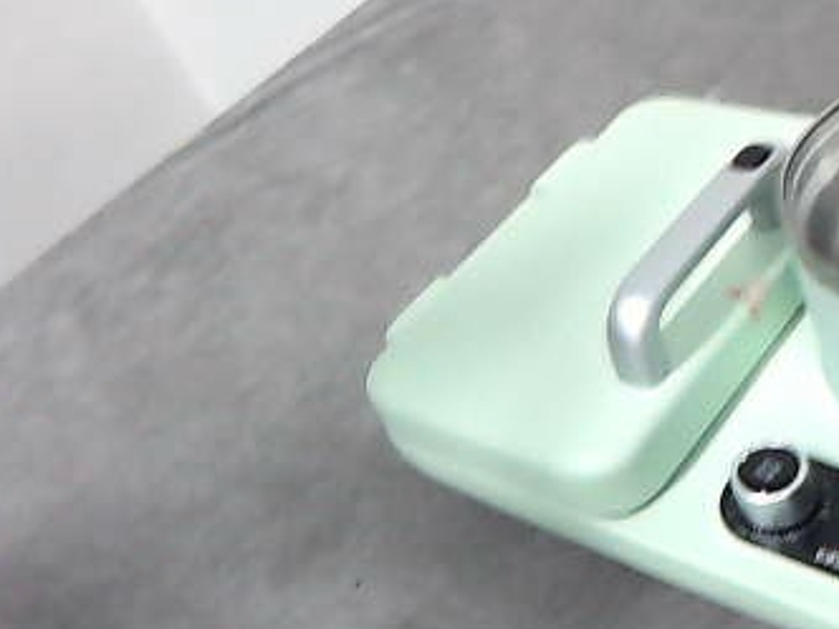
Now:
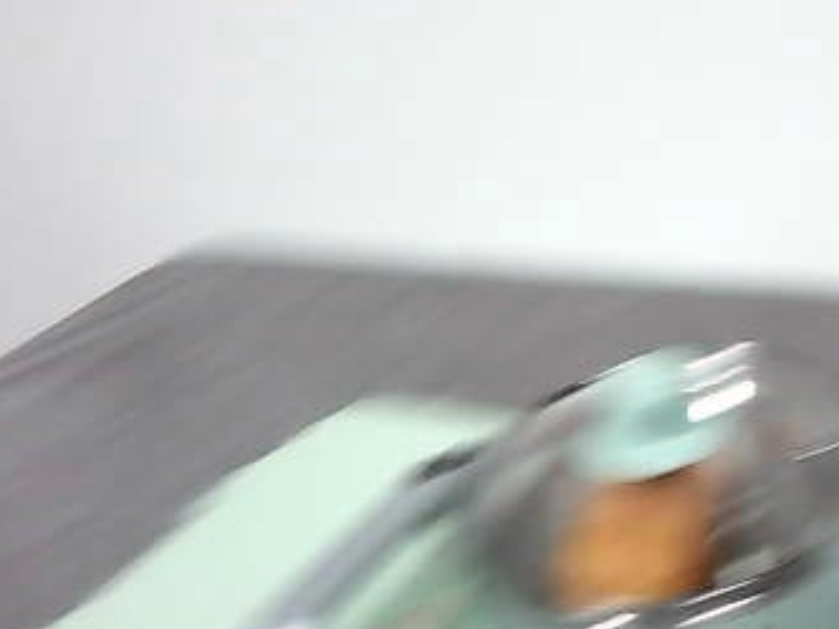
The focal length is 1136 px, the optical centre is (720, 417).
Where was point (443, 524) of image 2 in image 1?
[764, 209]
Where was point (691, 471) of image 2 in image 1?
out of view
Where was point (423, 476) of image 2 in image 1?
[747, 164]
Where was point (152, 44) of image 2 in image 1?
out of view
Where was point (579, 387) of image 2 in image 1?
out of view
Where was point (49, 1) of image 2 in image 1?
out of view
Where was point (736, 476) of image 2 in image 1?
out of view
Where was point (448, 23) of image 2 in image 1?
out of view
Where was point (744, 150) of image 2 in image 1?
out of view
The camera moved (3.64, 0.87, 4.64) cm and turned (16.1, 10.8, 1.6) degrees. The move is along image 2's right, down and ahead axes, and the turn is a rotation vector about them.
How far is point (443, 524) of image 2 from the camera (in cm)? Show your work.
Match in image 1: (764, 209)
Lens distortion: small
With the camera's turn undone = (764, 209) rotated by (-16.1, -10.8, -1.6) degrees = (547, 533)
Parallax in x = 547 - 443 = 104 px
Pixels from centre = 547 - 720 = -173 px
Depth = (focal length · move right - pixels from centre · move ahead) / parallax = (1136 · 3.64 - (-173) · 4.64) / 104 = (4135.04 - (-802.72)) / 104 = 4937.76 / 104 = 47.5 cm
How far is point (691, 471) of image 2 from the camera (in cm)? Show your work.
Match in image 1: out of view, so can't triangulate
Depth by eye ≈ 41.3 cm
